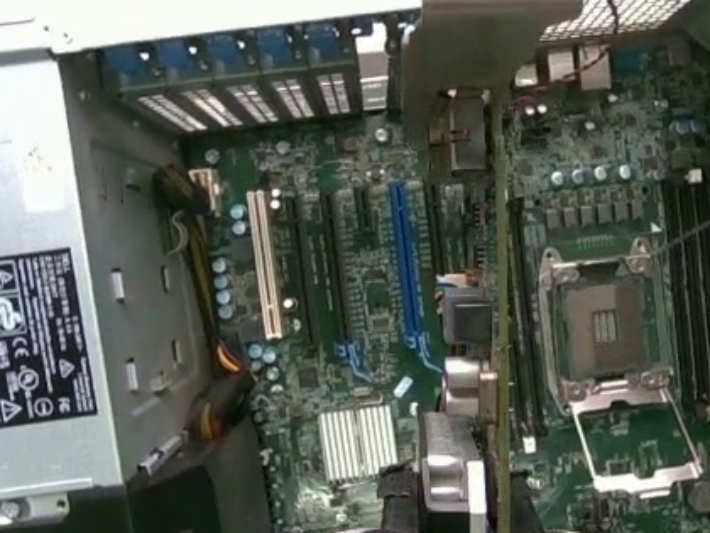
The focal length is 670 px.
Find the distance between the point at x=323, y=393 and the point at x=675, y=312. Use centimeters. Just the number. 22.1
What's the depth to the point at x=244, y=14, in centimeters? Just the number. 25.1
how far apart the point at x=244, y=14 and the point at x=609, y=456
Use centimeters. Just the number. 32.1
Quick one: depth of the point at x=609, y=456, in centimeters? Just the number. 39.5
